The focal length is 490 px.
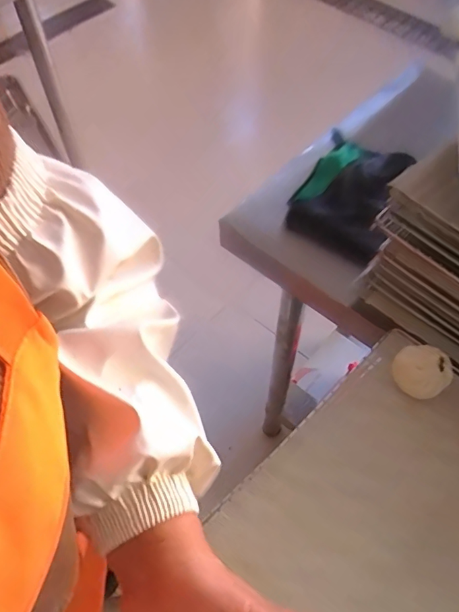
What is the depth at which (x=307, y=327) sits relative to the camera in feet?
4.478

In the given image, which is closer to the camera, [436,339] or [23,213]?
[23,213]

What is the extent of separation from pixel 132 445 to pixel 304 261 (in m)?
0.428

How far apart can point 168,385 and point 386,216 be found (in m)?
0.328

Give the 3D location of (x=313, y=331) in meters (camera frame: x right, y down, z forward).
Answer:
(0.235, 0.073, 1.361)

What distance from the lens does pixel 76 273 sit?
27.4cm

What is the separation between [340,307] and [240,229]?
0.175m

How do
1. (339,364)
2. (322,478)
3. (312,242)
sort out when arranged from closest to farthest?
(322,478) < (312,242) < (339,364)

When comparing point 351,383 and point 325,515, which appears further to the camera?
point 351,383

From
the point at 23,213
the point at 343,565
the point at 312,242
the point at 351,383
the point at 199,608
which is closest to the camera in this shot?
the point at 199,608

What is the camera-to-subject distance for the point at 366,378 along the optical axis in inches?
19.86

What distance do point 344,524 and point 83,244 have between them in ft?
1.099

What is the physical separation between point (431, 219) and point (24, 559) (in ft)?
1.489

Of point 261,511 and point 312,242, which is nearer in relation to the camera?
point 261,511

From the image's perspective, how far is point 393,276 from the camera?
21.73 inches

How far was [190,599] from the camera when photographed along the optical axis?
0.225m

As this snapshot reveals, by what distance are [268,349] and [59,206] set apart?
1.236 m

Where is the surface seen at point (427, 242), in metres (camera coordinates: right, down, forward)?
(0.199, -0.062, 0.494)

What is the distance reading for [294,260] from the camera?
0.634 metres

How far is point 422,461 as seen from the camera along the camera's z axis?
1.498 feet

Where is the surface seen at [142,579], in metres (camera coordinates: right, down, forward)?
(-0.046, 0.145, 0.243)

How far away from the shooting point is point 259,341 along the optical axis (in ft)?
4.967

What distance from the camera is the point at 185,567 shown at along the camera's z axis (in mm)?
235
